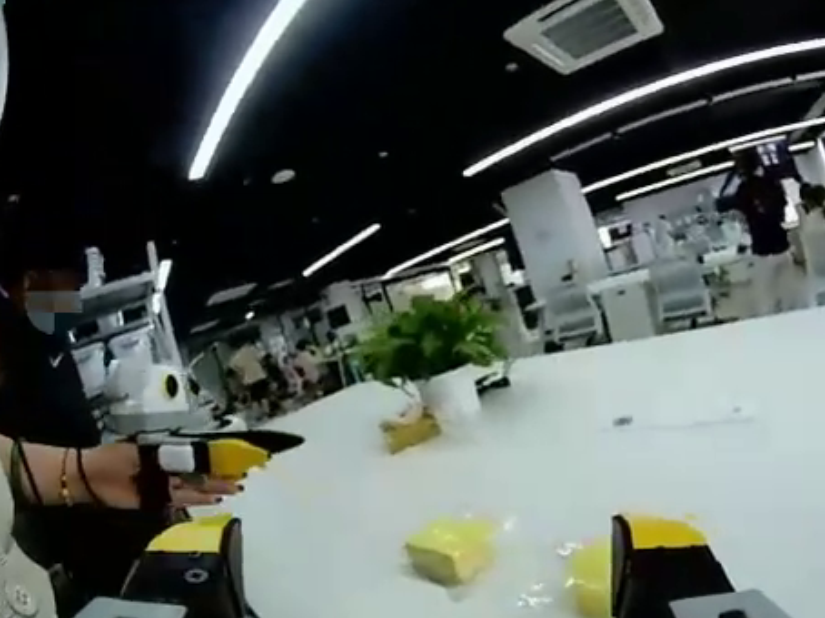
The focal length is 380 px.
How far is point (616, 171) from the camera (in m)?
5.357
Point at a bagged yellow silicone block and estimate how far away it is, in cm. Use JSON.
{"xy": [449, 551], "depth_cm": 37.3}
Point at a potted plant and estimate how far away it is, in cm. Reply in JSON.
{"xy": [426, 346], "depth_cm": 82.9}
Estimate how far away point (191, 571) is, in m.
0.070
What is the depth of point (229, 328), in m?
5.387
